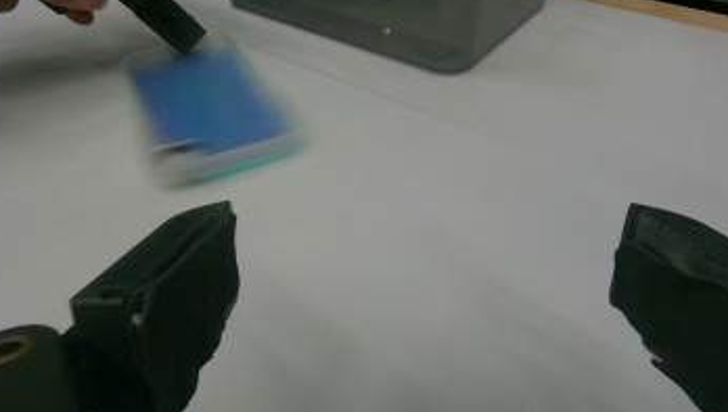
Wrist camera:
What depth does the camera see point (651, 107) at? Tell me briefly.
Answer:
The depth of point (651, 107) is 26.3 centimeters.
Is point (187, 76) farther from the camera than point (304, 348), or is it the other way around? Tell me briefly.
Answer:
Out of point (187, 76) and point (304, 348), the one further from the camera is point (187, 76).
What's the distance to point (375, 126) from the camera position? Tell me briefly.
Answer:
From the lens, point (375, 126) is about 25.5 centimeters away.
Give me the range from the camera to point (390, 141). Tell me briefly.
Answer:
The z-distance from the camera to point (390, 141) is 24.5 centimeters.
